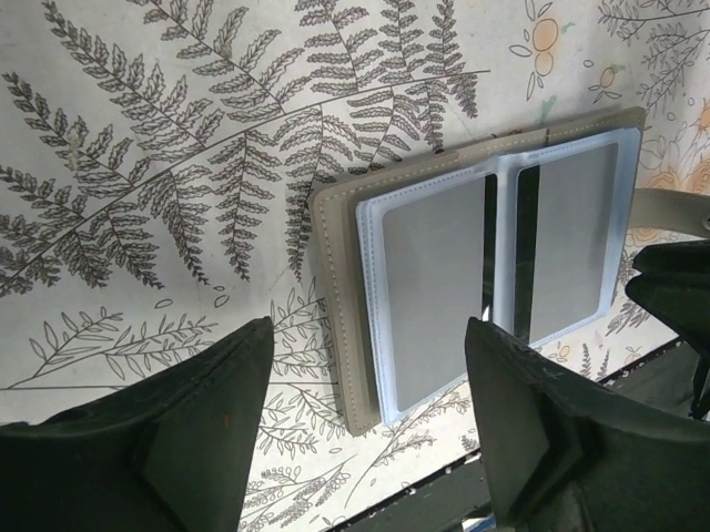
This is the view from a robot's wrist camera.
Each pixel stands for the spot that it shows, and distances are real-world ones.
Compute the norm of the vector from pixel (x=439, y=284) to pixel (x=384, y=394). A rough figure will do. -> Just about 0.05 m.
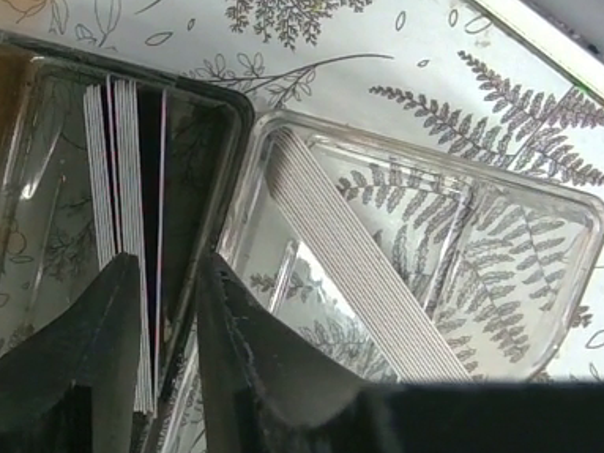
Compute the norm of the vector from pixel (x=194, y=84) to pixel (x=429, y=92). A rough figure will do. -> Just about 0.09 m.
